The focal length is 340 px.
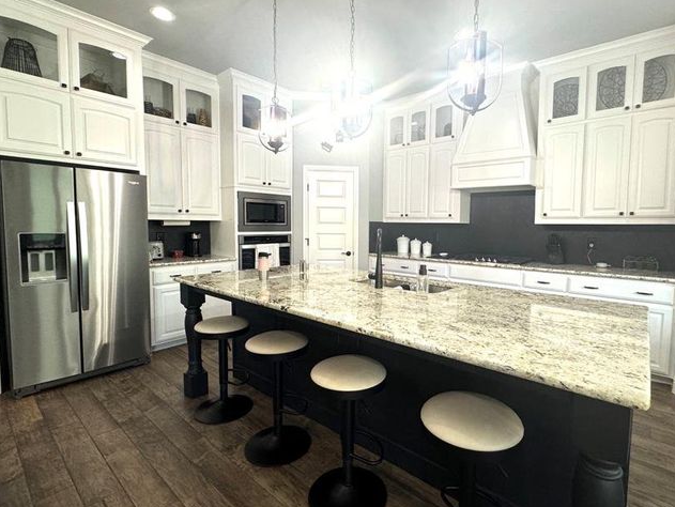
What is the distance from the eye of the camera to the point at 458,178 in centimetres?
379

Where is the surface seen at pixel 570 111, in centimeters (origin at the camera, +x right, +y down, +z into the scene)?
(231, -140, 309)

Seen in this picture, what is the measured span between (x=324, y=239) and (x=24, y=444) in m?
3.51

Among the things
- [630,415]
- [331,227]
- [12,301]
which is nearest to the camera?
[630,415]

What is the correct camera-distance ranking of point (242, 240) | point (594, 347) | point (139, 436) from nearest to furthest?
point (594, 347), point (139, 436), point (242, 240)

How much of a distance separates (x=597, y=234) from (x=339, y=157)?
3336mm

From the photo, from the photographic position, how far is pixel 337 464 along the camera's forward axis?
1855 millimetres

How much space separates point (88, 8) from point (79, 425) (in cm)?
308

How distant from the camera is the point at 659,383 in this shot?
2.57 m

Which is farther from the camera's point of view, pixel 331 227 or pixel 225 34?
pixel 331 227

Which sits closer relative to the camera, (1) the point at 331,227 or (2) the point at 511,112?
(2) the point at 511,112

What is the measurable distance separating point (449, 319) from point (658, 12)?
306cm

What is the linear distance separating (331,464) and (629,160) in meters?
3.40

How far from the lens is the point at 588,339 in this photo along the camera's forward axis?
112 cm

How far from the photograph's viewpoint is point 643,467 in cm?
169

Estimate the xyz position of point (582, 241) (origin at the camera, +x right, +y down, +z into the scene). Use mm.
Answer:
(2579, -129, 3292)

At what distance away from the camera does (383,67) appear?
3.53 meters

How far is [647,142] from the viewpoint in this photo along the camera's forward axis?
8.67ft

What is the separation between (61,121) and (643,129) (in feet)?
15.8

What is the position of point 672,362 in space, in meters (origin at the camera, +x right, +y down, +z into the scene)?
(2.68, 0.87, 2.44)

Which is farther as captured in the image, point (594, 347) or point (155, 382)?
point (155, 382)

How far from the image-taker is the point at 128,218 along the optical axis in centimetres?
314

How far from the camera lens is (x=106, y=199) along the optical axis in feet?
9.85
